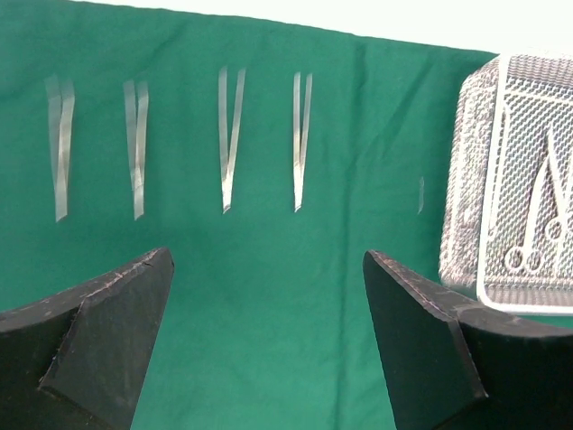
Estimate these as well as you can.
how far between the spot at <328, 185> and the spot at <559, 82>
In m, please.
approx. 0.293 meters
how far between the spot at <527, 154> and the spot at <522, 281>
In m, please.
approx. 0.146 meters
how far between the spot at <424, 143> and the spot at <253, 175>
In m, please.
approx. 0.185 meters
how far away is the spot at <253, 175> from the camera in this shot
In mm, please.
approx. 340 millimeters
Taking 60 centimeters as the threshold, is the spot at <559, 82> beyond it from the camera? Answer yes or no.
no
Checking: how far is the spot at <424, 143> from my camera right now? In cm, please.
approx. 37.6 centimeters
